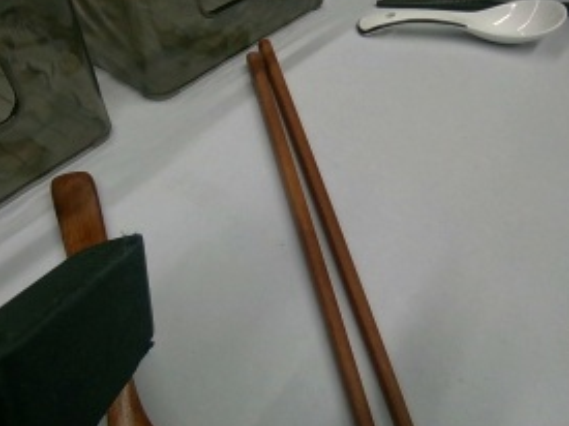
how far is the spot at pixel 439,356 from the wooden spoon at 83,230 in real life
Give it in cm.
13.8
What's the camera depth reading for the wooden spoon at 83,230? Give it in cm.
17.5
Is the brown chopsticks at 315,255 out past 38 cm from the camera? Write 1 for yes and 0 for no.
0
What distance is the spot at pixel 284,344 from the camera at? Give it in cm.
15.3
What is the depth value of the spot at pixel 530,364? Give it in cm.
15.0
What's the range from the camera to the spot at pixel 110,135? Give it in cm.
21.6
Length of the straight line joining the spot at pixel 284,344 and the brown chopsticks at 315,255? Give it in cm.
3.7
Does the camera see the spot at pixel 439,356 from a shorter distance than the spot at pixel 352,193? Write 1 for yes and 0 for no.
1
